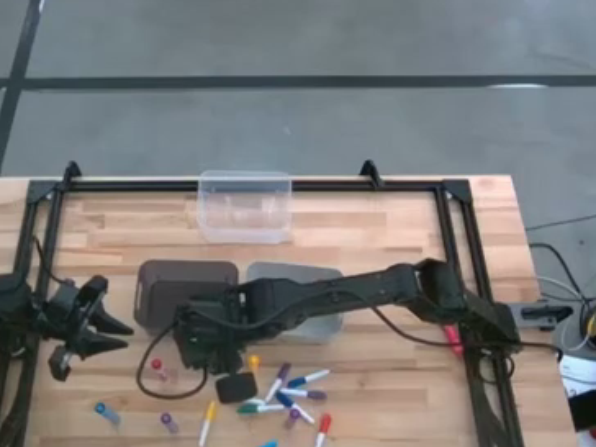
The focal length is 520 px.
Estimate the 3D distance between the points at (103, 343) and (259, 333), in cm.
28.1
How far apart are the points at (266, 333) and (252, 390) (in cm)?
16.8
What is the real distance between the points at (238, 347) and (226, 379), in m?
0.062
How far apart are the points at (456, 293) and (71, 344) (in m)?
0.577
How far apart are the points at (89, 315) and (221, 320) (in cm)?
26.7
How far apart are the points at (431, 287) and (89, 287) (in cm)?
54.6
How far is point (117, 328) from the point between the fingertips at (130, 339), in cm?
3.0
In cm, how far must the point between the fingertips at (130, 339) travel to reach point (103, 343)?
4.4
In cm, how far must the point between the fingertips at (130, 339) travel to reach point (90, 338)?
6.4
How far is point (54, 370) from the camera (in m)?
0.792
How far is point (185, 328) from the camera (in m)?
0.728
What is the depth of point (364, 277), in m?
0.696
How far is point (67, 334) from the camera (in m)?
0.840
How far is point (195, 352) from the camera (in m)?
0.801
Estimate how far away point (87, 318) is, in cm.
87.4
